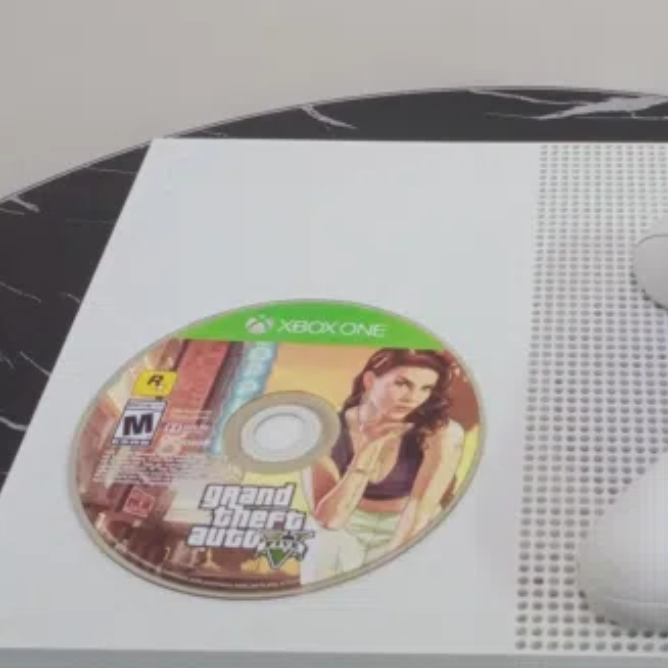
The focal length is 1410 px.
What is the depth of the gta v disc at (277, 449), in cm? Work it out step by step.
Edges: (74, 446), (482, 446)
Actual span: about 11.9 cm
Span in the image = 482 - 74 = 408 px
Depth = focal length * actual span / span in the image = 1410 * 11.9 / 408 = 41.1 cm
